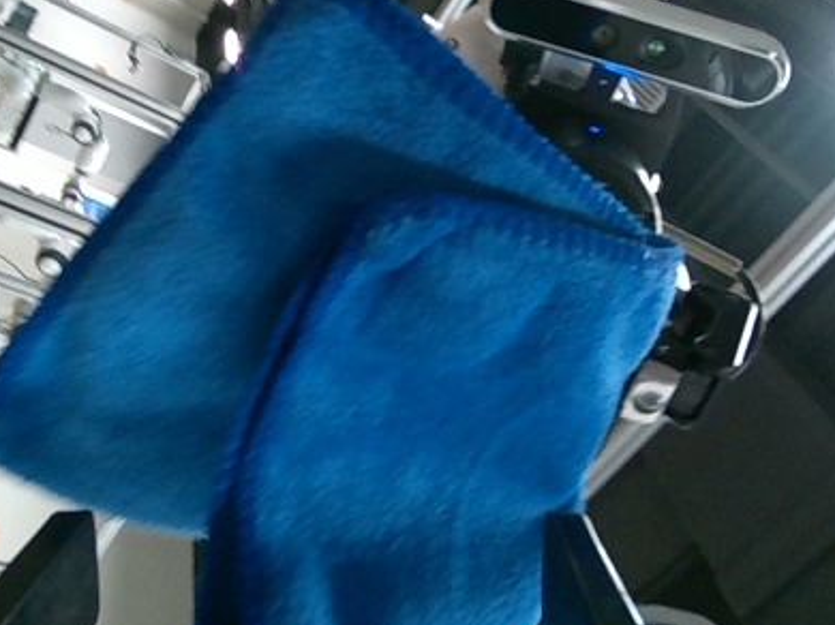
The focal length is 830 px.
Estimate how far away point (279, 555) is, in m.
0.14
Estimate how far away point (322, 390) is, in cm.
14.5
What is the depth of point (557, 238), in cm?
14.8
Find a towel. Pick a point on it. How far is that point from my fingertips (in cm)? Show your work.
Where the fingertips would meet: at (320, 569), depth ≈ 16.4 cm
Towel: at (345, 343), depth ≈ 14.5 cm
Forward = object depth - fingertip depth = 14.5 - 16.4 = -1.9 cm
Right of the fingertips ≈ 0.6 cm
Down from the fingertips ≈ -4.7 cm
Distance = sqrt(forward^2 + right^2 + down^2) = sqrt((-1.9)^2 + 0.6^2 + (-4.7)^2) = 5.1 cm
